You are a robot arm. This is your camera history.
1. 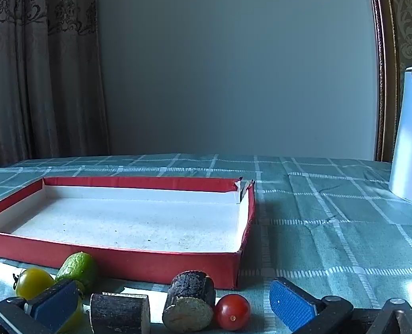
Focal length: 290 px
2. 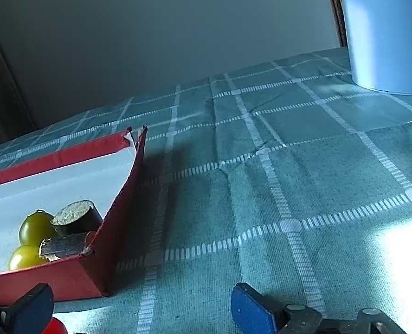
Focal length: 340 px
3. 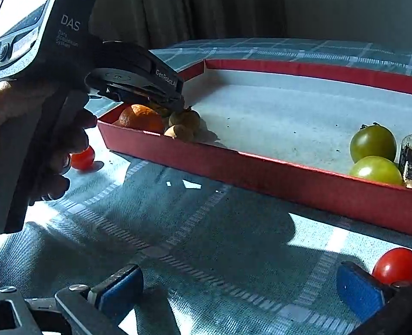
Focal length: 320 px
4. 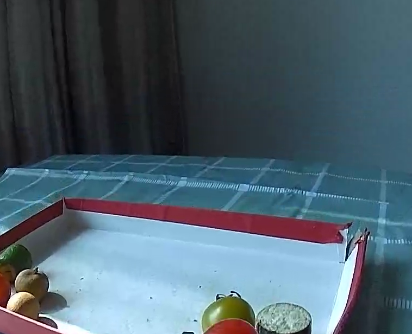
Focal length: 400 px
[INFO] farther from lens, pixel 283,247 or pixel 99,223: pixel 99,223
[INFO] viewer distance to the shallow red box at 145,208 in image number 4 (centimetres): 40.5
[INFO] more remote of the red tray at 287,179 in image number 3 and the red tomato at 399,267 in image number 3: red tray
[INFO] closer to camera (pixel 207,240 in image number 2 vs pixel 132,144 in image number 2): pixel 207,240 in image number 2
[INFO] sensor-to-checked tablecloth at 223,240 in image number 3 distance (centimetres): 18.6
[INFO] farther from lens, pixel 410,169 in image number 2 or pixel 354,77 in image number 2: pixel 354,77 in image number 2
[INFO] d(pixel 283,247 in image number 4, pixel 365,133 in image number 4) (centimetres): 85.6
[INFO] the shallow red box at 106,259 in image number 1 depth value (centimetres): 22.5
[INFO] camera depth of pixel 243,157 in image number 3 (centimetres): 20.0
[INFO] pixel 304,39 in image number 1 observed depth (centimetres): 102.9
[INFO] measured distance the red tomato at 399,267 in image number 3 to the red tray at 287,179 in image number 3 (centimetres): 8.7
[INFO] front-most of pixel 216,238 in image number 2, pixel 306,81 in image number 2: pixel 216,238 in image number 2
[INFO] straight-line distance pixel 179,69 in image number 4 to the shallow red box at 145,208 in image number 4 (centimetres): 109.3
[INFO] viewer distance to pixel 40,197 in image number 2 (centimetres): 33.3
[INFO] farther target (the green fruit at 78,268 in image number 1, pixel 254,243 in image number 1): pixel 254,243 in image number 1
